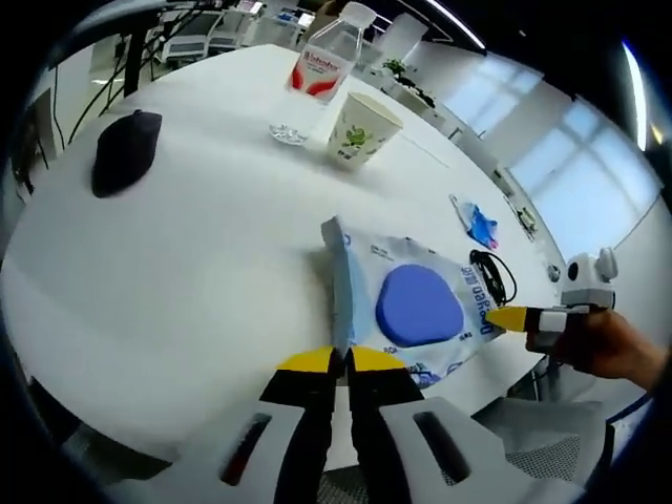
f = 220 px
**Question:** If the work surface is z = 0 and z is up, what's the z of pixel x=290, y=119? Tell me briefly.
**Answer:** Its height is 3.0 cm.

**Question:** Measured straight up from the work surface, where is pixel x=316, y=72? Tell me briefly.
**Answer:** Its height is 9.1 cm.

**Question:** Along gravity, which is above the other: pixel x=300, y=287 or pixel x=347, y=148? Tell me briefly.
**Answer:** It's pixel x=347, y=148.

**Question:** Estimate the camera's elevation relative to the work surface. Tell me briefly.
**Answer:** It's 12.8 cm up.

